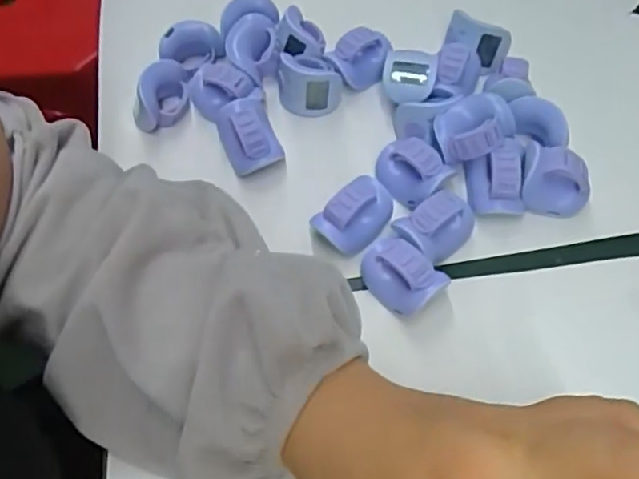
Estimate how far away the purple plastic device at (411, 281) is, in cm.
31.1
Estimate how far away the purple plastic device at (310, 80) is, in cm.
38.0
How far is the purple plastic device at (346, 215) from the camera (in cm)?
33.0
